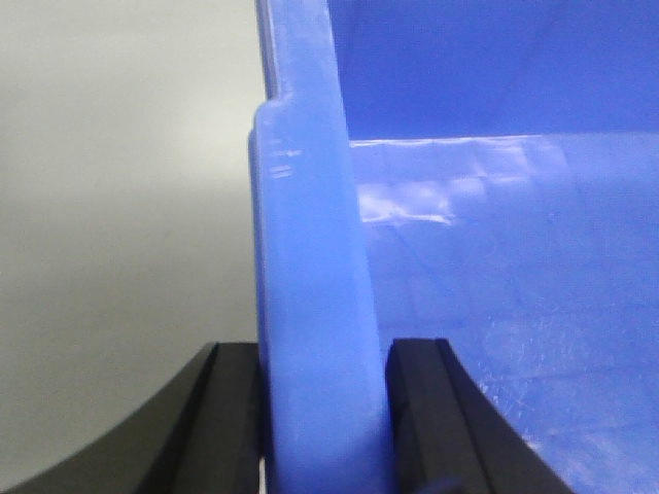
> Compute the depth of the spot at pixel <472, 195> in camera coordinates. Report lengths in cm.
31.5 cm.
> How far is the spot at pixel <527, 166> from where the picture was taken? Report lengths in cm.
It's 32.9 cm away.
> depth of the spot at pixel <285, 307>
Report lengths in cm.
8.8 cm from the camera.
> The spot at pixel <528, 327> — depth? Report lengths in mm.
281 mm or so.
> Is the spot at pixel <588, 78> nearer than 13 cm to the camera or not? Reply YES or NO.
NO
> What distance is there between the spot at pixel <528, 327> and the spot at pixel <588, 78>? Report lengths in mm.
145 mm or so.
